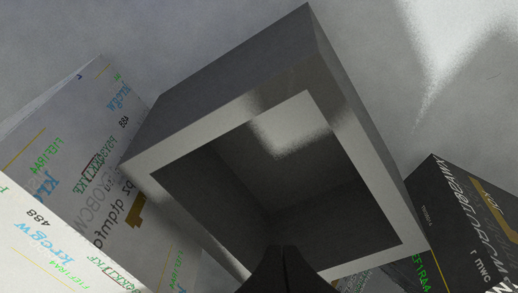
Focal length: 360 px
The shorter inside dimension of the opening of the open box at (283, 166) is 66 mm.
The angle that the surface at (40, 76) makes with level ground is 0 deg.
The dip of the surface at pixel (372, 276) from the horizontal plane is 90 deg.
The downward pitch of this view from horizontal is 55 deg.
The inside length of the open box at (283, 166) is 82 mm.
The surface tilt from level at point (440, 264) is 90 deg.
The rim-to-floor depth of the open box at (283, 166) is 49 mm.
